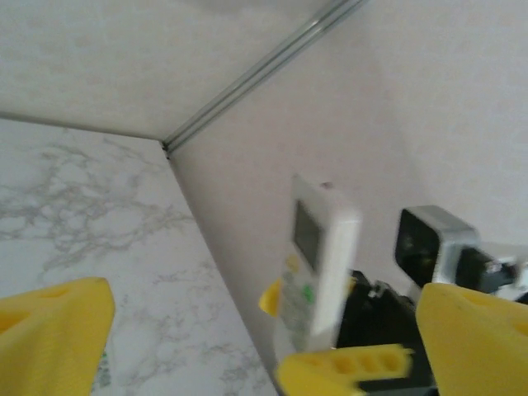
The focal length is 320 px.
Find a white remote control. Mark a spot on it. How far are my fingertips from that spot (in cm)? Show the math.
Where the fingertips would meet: at (266, 297), depth ≈ 9.5 cm
White remote control: at (327, 220), depth ≈ 13.7 cm
Forward = object depth - fingertip depth = 13.7 - 9.5 = 4.2 cm
Right of the fingertips ≈ 2.6 cm
Down from the fingertips ≈ -1.9 cm
Distance = sqrt(forward^2 + right^2 + down^2) = sqrt(4.2^2 + 2.6^2 + (-1.9)^2) = 5.3 cm
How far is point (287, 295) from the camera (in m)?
0.185
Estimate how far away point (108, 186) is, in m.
0.636
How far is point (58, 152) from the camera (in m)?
0.578
